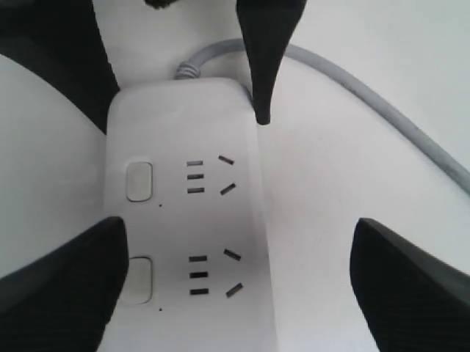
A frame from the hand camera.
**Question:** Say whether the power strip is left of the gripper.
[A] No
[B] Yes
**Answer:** [B]

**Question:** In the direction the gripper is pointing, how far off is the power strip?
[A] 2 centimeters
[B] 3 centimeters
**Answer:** [B]

